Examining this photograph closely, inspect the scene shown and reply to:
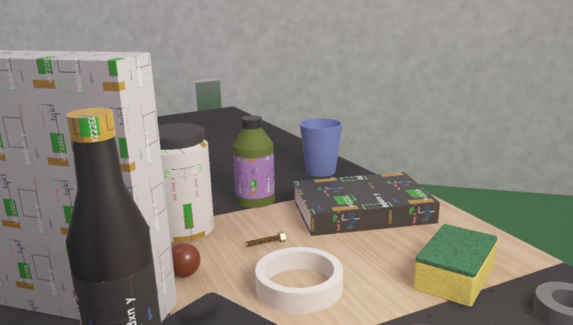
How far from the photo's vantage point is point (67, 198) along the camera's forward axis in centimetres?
45.4

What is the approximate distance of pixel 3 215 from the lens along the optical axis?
19.06 inches

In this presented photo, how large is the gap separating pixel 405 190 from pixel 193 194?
11.92 inches

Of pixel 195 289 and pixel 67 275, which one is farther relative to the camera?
pixel 195 289

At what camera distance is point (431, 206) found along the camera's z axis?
680mm

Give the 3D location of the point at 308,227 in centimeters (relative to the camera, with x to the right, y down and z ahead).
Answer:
(3.0, 8.8, 68.4)

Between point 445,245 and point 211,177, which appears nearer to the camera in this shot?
point 445,245

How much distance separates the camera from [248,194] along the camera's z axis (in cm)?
74.5

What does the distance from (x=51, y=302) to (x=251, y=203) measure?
317mm

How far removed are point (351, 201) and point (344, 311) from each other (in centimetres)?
21.1

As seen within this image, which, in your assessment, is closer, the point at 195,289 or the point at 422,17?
the point at 195,289

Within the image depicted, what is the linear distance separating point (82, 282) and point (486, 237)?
1.388 ft

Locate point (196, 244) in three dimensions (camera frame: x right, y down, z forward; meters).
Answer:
(-0.116, 0.106, 0.647)

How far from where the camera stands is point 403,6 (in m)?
2.79

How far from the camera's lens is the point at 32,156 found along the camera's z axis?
450mm

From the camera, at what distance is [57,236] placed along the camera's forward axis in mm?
472

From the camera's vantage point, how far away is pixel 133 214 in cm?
36.5
